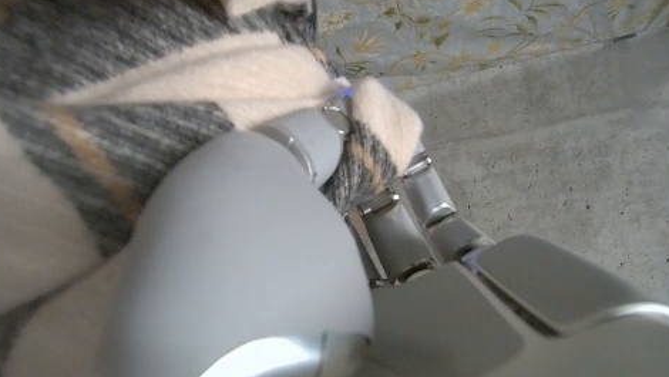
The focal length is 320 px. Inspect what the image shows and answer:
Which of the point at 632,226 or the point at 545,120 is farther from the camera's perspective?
the point at 545,120

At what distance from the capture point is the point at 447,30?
0.77 m

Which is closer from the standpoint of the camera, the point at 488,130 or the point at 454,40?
the point at 454,40

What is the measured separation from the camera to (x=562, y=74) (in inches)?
34.97

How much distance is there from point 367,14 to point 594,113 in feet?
2.12

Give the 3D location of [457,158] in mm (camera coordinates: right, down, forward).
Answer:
(367, -80, 943)

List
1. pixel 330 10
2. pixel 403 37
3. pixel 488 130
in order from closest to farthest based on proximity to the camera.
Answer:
pixel 330 10 → pixel 403 37 → pixel 488 130

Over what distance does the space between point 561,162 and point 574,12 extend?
329 millimetres

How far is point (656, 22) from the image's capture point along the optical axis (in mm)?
785

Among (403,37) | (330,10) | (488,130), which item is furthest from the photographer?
(488,130)

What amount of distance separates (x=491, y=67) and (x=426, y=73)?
187 millimetres

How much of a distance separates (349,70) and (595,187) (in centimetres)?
70.0

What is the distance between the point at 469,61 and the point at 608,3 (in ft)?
0.98

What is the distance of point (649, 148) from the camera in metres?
0.78

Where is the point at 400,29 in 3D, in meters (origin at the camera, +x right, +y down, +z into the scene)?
(0.154, -0.338, 0.758)

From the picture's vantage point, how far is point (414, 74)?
0.94 meters

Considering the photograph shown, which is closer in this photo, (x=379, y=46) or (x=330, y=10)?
(x=330, y=10)

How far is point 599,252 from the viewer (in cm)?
77.1

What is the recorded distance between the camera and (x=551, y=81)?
2.938ft

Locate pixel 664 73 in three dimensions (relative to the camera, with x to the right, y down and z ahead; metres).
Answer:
(0.830, -0.265, 0.805)

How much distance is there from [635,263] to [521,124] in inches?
16.40

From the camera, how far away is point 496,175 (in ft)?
2.94

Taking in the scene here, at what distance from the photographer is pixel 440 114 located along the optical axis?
0.99 m
